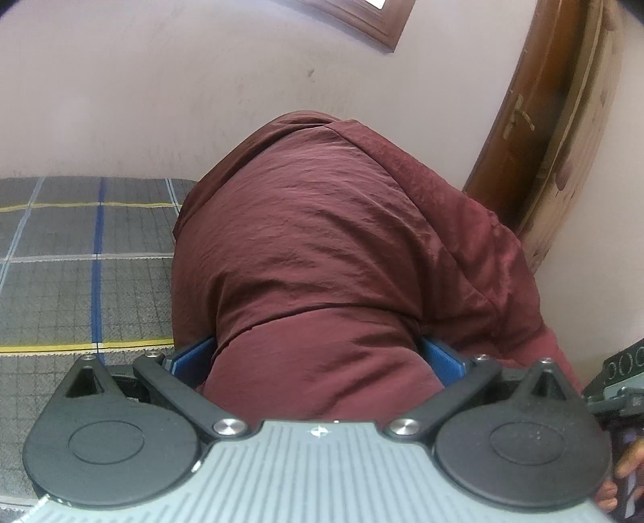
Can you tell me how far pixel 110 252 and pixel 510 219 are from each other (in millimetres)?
1360

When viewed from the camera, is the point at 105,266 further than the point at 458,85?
No

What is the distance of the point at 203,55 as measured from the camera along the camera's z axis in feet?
1.102

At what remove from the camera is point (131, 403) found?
2.42 inches

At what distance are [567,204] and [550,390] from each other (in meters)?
1.437

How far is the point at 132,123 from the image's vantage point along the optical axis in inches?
13.35

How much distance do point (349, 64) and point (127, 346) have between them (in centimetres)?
54.8

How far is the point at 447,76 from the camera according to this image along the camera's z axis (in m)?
0.571

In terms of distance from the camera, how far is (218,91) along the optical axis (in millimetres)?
384

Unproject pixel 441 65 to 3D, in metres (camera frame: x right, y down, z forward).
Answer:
(0.286, -0.476, 0.545)

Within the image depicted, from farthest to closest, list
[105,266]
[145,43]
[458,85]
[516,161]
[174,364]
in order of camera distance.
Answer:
[516,161] > [458,85] > [145,43] > [105,266] > [174,364]

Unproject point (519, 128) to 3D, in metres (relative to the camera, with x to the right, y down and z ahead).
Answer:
(0.704, -0.497, 0.806)

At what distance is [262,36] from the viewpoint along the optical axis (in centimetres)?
35.9

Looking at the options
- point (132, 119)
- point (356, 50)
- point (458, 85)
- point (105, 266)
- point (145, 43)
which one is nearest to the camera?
point (105, 266)

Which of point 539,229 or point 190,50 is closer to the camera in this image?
point 190,50

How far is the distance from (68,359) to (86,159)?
33.6 centimetres

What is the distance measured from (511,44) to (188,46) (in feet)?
2.936

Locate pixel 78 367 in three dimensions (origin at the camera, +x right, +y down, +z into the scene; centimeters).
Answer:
(-8.1, 3.3, 7.3)

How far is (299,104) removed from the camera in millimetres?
466

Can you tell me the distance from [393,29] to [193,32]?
37.2 centimetres

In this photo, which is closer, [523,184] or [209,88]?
[209,88]

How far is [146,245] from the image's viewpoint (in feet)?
0.902

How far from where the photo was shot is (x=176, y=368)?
0.311 feet
